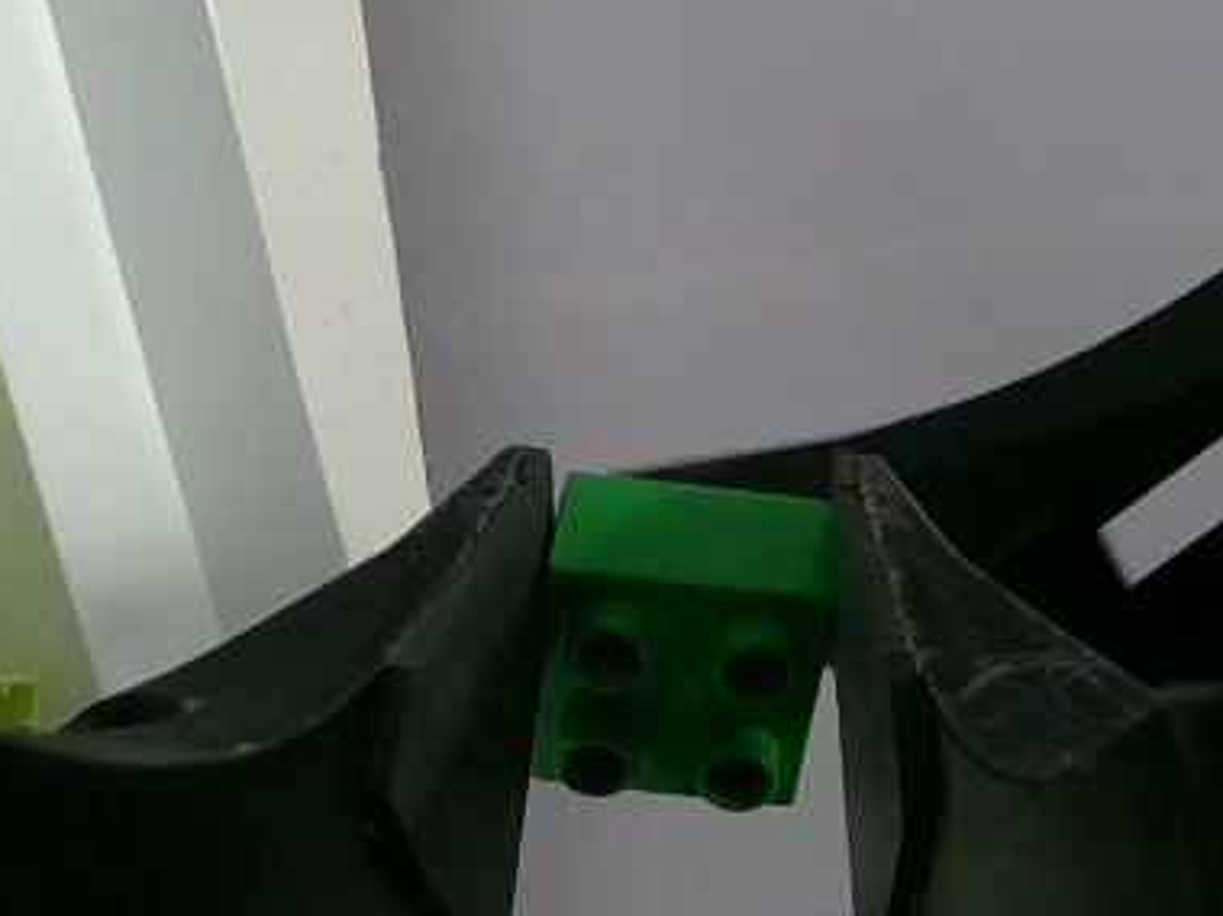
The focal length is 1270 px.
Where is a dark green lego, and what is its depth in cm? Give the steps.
Position in the image: (685, 591)
Endpoints: (670, 793), (701, 488)
Span in the image = √((701 - 670)² + (793 - 488)²) = 307 px
Actual span ≈ 3.5 cm
Distance = focal length × actual span / span in the image = 1270 × 3.5 / 307 = 14.5 cm
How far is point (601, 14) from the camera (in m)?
0.476
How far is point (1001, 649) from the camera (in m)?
0.087
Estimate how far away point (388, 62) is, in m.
0.487
